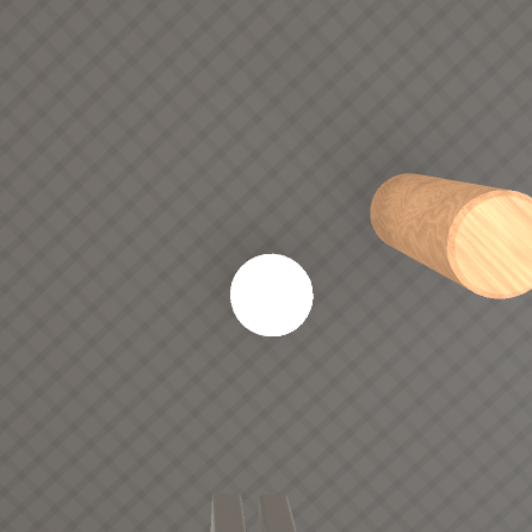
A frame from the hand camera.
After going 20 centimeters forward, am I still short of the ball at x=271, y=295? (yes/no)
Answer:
no
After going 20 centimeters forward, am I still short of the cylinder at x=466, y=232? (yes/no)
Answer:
no
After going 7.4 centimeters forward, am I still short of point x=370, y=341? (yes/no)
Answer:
yes
